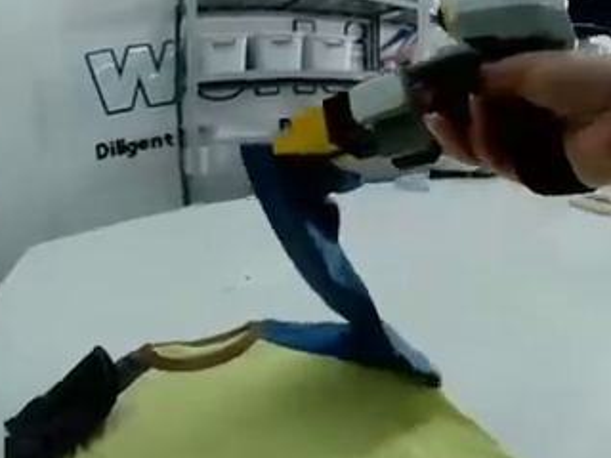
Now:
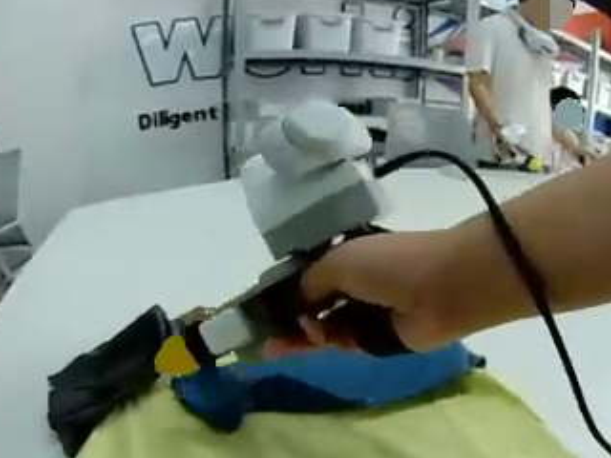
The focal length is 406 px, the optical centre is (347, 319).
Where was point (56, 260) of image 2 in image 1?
[18, 296]
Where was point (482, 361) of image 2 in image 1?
[437, 380]
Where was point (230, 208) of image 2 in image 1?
[186, 234]
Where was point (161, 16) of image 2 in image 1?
[114, 43]
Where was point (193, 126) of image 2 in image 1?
[150, 154]
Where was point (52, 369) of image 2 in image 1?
[8, 414]
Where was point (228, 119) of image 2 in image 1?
[183, 145]
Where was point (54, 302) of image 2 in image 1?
[10, 345]
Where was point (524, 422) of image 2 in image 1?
[479, 442]
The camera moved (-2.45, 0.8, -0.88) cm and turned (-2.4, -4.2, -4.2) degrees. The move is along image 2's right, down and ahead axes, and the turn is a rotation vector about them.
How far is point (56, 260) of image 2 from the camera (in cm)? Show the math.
Same point in image 1: (18, 296)
Lens distortion: too large to triangulate
Estimated depth ≈ 57.3 cm
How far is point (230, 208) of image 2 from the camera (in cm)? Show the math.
Same point in image 1: (186, 234)
Lens distortion: too large to triangulate
Estimated depth ≈ 79.0 cm
